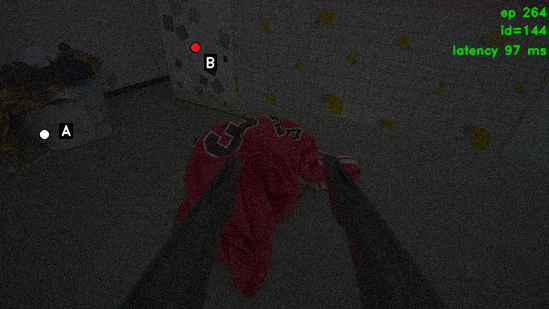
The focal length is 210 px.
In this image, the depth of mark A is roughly 91.8 centimetres.
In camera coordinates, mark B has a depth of 119.4 centimetres.
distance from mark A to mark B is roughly 85.0 centimetres
